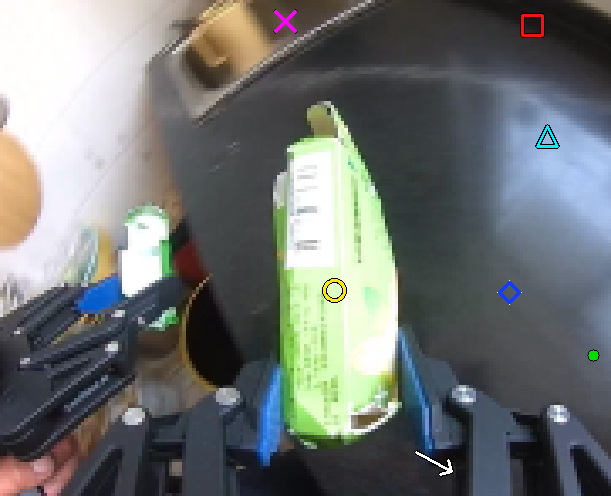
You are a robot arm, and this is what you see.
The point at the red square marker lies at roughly 24.3 centimeters from the camera.
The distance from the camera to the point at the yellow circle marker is 9.8 centimeters.
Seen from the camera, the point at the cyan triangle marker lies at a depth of 19.1 centimeters.
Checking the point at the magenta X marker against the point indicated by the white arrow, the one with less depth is the point indicated by the white arrow.
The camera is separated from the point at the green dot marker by 12.5 centimeters.
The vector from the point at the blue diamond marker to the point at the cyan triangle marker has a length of 14.0 centimeters.
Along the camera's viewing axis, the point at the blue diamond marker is 16.7 centimeters out.
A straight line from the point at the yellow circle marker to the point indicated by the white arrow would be 14.6 centimeters long.
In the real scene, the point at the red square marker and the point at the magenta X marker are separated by 55.0 centimeters, point to point.
